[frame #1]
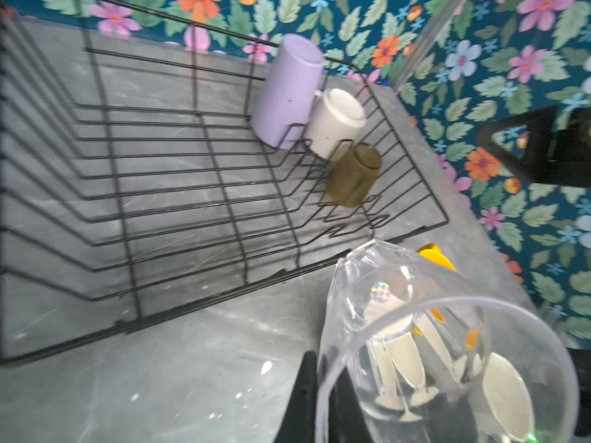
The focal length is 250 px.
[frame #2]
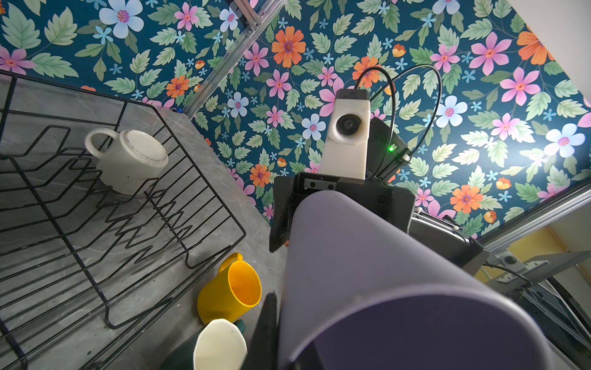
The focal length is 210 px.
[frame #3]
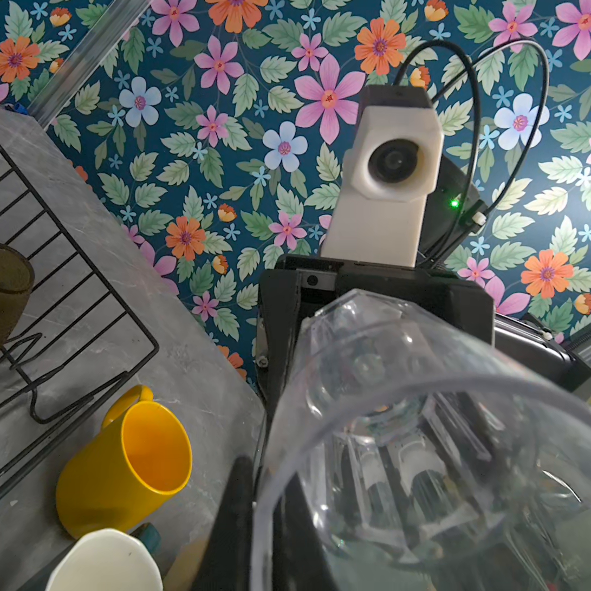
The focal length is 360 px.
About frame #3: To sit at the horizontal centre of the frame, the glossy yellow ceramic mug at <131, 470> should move right.
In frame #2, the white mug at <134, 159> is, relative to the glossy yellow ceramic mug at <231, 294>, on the left.
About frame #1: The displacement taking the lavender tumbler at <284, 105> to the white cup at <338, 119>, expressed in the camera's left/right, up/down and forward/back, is 8cm right, 0cm down and 4cm forward.
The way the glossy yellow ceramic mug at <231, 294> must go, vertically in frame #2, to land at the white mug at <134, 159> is up.
